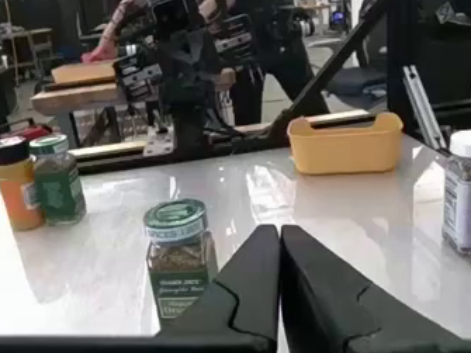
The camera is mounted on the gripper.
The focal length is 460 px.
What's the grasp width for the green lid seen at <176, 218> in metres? 0.040 m
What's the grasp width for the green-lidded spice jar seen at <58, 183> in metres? 0.050 m
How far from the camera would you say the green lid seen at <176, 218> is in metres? 0.307 m
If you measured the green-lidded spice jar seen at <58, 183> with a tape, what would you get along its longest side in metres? 0.112 m
